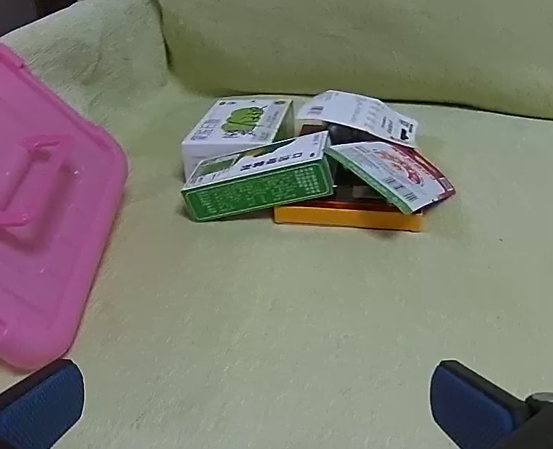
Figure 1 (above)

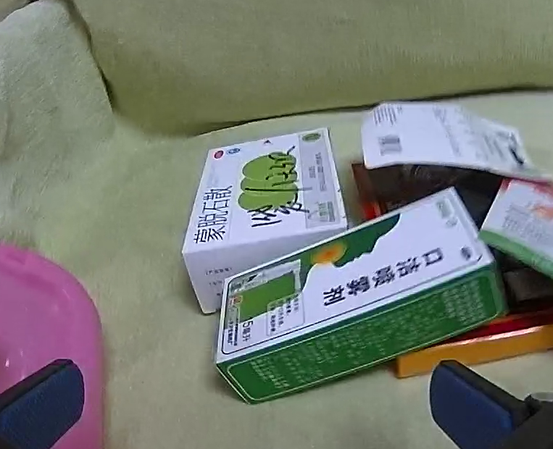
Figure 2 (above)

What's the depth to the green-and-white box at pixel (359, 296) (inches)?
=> 7.8 inches
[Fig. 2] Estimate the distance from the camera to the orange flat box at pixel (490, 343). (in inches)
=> 8.1 inches
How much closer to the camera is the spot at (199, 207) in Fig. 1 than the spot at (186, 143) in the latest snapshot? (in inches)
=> 3.0 inches
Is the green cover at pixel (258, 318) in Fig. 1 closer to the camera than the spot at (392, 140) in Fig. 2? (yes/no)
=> no
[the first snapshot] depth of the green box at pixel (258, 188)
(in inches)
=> 15.8 inches
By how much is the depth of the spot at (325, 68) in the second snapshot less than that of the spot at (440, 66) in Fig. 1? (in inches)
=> 6.2 inches
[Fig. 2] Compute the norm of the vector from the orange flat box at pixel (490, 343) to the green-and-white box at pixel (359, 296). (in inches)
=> 2.4 inches
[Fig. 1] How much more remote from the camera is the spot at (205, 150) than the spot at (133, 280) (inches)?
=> 3.4 inches
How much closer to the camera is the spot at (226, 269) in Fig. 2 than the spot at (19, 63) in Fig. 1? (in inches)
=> 5.6 inches
